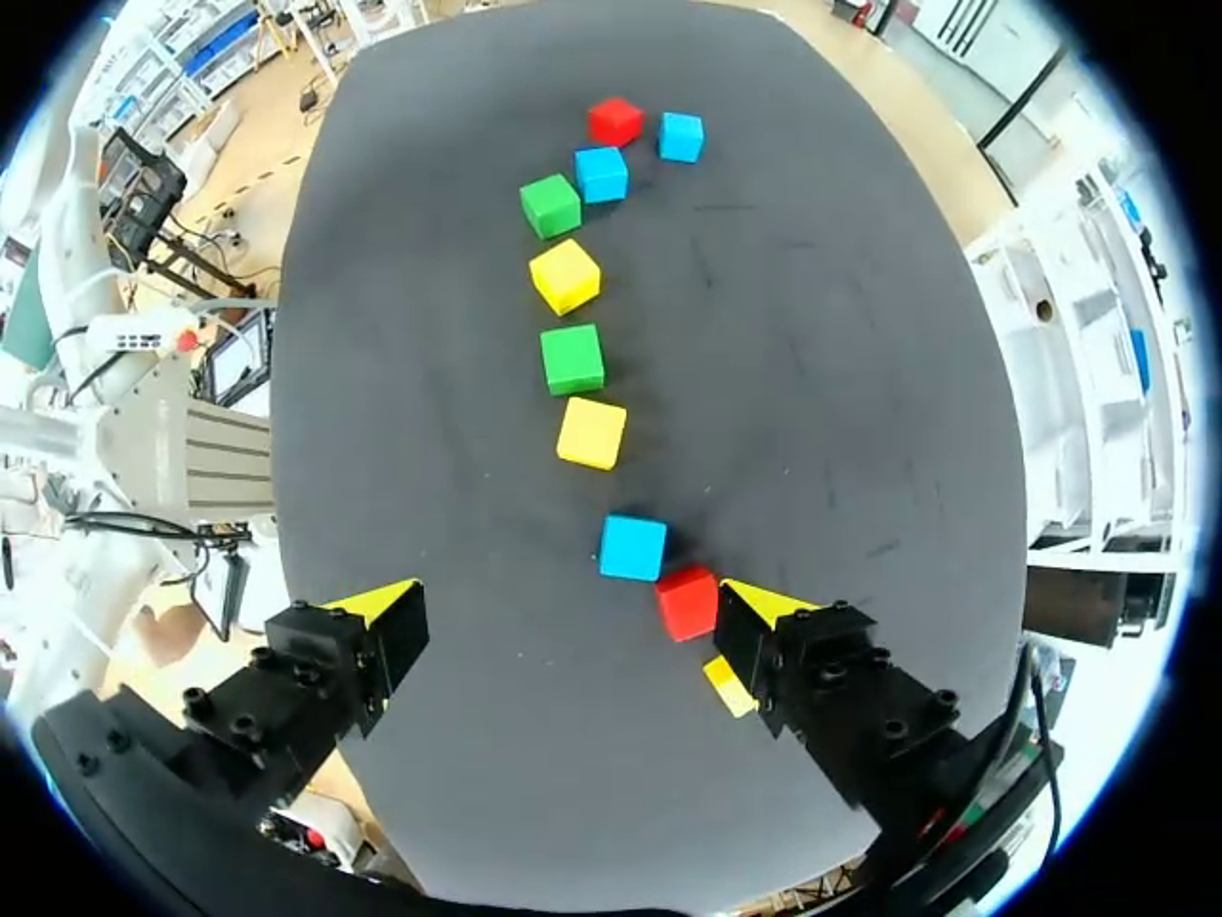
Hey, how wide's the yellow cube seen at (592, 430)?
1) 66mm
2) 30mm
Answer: 2)
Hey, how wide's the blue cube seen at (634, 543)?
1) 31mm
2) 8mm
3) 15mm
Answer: 1)
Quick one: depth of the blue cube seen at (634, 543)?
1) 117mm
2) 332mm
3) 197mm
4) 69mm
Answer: 3)
